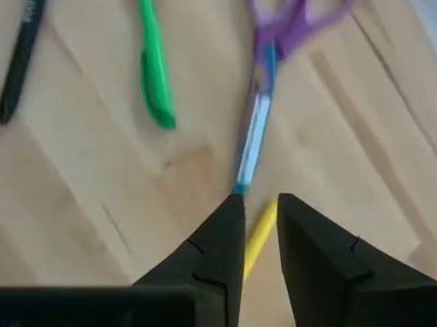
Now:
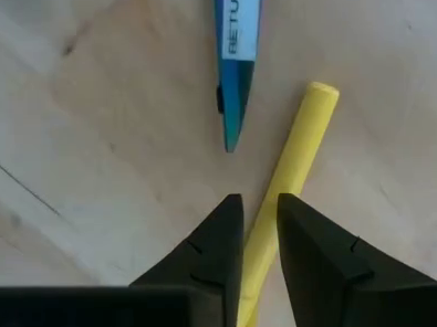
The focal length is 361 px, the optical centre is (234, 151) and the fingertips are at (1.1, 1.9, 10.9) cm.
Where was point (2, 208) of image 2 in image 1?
[97, 238]
